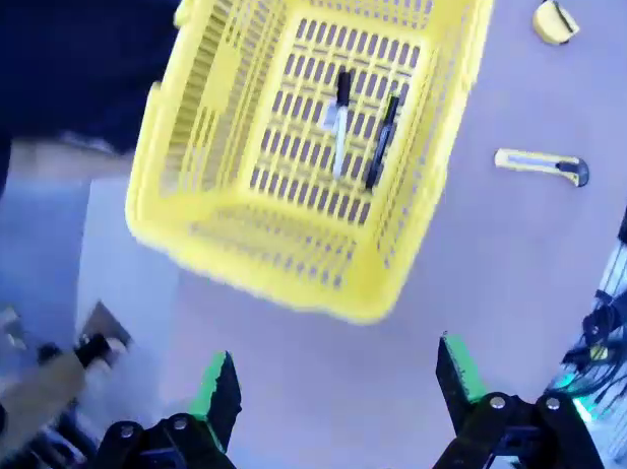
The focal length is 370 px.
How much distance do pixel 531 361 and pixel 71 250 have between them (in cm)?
202.1

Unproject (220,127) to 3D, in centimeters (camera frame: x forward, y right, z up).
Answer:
(39.4, -10.5, 12.1)

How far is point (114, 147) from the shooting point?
58.6 centimetres

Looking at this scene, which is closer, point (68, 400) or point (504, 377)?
point (504, 377)

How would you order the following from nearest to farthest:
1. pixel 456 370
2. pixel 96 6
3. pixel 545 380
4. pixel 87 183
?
pixel 456 370, pixel 96 6, pixel 545 380, pixel 87 183

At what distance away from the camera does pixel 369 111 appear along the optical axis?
0.438 meters

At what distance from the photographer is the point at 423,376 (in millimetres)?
486

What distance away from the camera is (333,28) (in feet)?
1.417

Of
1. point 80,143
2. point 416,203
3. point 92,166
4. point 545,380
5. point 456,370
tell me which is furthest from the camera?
point 92,166

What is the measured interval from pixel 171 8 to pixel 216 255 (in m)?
0.459

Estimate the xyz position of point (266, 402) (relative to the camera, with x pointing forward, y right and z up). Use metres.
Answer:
(0.543, -0.075, -0.269)

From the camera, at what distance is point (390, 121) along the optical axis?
0.427 meters

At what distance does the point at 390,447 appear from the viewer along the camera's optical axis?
0.515 m

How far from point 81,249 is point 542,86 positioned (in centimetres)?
197.7

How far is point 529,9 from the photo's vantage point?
374 mm

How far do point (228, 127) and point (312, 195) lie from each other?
13.9 centimetres

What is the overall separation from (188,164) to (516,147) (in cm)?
39.7

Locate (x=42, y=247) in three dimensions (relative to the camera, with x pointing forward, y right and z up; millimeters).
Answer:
(1720, -1571, -68)

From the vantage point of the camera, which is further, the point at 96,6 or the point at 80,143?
the point at 80,143

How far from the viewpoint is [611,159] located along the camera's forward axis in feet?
1.264

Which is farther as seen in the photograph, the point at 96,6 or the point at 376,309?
the point at 96,6

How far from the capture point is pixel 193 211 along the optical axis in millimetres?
384

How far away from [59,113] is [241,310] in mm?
396
